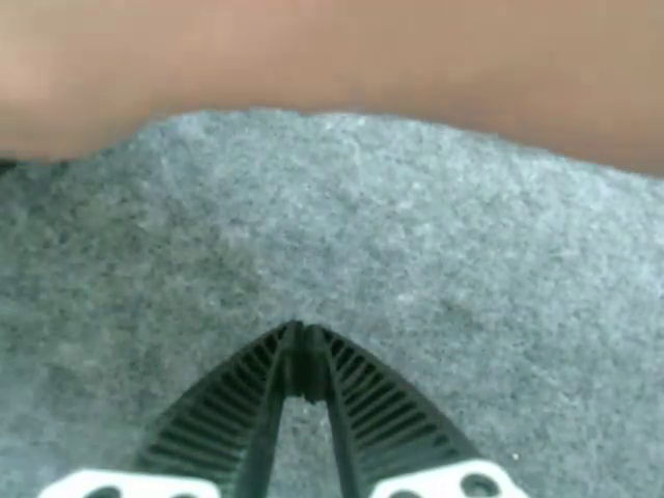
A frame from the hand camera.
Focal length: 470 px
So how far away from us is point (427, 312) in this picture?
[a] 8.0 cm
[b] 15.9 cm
b
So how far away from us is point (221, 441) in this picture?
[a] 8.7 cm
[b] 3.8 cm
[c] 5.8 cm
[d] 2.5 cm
a
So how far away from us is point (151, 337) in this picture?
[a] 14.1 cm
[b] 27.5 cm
a
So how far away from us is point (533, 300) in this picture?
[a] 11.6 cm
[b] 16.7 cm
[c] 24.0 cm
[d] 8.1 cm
b
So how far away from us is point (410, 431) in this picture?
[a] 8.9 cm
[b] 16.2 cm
a
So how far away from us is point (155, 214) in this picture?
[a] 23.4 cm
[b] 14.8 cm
b
